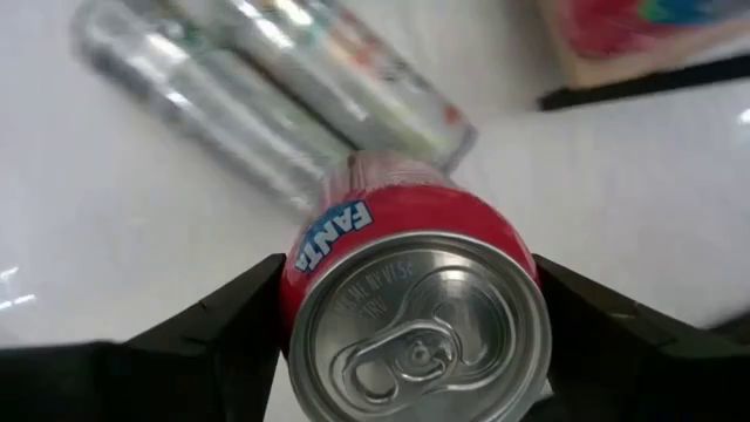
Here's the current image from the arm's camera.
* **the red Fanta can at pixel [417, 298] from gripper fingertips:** 3 cm
